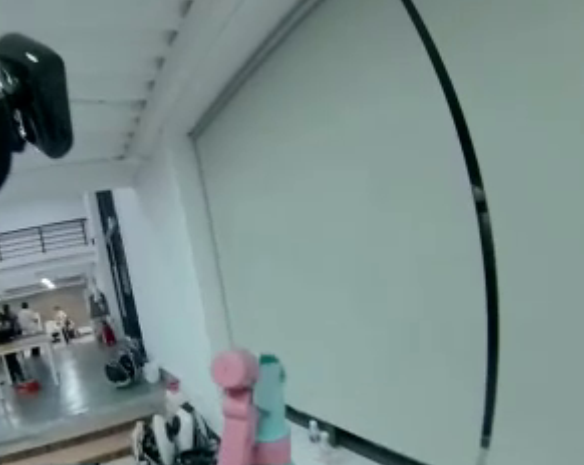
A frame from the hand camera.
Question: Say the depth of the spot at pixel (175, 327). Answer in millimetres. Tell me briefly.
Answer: Seen from the camera, the spot at pixel (175, 327) lies at a depth of 2805 millimetres.

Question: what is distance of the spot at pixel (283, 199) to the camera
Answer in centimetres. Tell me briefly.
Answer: The depth of the spot at pixel (283, 199) is 174.2 centimetres.

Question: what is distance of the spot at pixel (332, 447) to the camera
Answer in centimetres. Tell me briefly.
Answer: Relative to the camera, the spot at pixel (332, 447) sits at a depth of 152.1 centimetres.

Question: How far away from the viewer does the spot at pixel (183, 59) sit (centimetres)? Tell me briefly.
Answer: The depth of the spot at pixel (183, 59) is 174.3 centimetres.

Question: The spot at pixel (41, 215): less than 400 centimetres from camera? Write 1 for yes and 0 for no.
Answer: 0

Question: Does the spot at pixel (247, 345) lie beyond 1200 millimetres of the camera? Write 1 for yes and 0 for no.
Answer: 1

